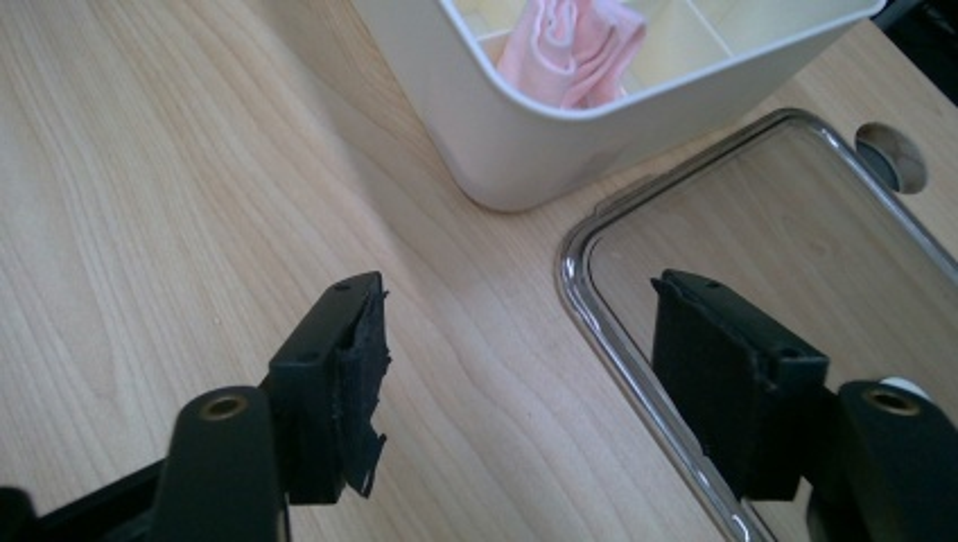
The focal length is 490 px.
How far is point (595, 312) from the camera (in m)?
0.208
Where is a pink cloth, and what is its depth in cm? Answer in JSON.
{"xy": [570, 75], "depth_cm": 16.5}
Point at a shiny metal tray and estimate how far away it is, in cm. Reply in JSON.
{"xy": [773, 217], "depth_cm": 24.9}
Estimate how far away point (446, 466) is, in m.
0.176
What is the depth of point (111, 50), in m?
0.206
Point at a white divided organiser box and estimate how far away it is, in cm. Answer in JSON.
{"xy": [523, 150], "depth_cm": 16.2}
